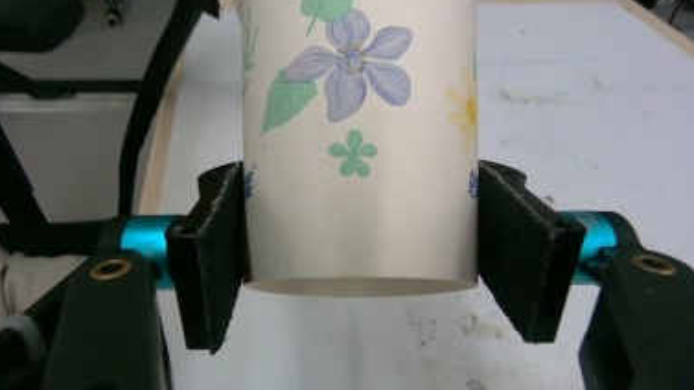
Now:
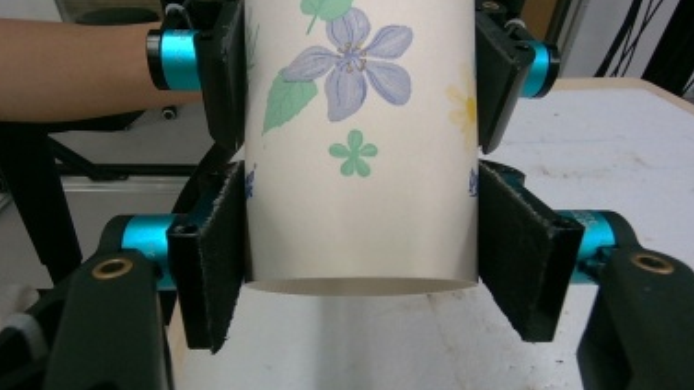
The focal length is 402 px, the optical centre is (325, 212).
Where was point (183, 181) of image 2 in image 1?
[133, 98]
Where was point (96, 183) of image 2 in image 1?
[39, 101]
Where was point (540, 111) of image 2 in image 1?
[508, 27]
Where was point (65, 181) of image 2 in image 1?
[2, 102]
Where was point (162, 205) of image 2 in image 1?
[117, 125]
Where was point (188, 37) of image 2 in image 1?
moved
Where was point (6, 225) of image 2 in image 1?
out of view
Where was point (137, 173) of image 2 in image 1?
[84, 90]
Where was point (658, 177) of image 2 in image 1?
[613, 102]
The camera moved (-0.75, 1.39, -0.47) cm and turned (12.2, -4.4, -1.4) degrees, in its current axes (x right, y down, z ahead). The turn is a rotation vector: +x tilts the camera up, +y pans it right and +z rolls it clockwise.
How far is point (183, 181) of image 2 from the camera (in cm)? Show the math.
Match in image 1: (133, 98)
Lens distortion: small
Without the rotation = (133, 98) rotated by (-12.2, 4.4, 1.4) degrees = (177, 185)
Parallax in x = 177 − 183 = -6 px, too small to triangulate
Depth ≈ 150.1 cm
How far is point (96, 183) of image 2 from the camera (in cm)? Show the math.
Match in image 1: (39, 101)
Lens distortion: small
Without the rotation = (39, 101) rotated by (-12.2, 4.4, 1.4) degrees = (94, 186)
Parallax in y = 186 − 183 = 3 px, too small to triangulate
Depth ≈ 149.6 cm
